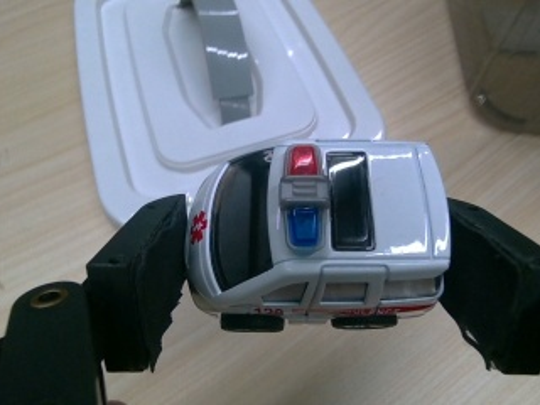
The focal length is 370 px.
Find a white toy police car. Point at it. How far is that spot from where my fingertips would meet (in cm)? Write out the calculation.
Where the fingertips would meet: pixel (308, 227), depth ≈ 11.4 cm
White toy police car: pixel (319, 237), depth ≈ 7.3 cm
Forward = object depth − fingertip depth = 7.3 − 11.4 = -4.1 cm
Right of the fingertips ≈ -0.1 cm
Down from the fingertips ≈ -0.1 cm
Straight-line distance = √(forward² + right² + down²) = √((-4.1)² + (-0.1)² + (-0.1)²) = 4.1 cm
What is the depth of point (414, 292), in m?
0.080
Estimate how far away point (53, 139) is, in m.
0.227
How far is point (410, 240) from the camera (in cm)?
7.6
